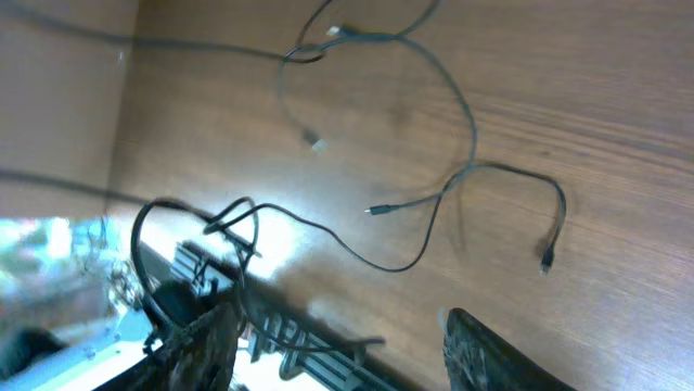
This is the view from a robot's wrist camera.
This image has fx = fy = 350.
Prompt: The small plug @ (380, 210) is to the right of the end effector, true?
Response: Yep

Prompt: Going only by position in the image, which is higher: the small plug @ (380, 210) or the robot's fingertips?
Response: The small plug @ (380, 210)

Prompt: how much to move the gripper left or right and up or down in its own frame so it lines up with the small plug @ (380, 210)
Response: 4.5 centimeters to the right and 14.1 centimeters down

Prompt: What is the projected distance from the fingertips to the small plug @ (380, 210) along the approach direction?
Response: About 34.5 centimeters

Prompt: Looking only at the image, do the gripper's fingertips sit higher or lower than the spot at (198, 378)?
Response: Higher

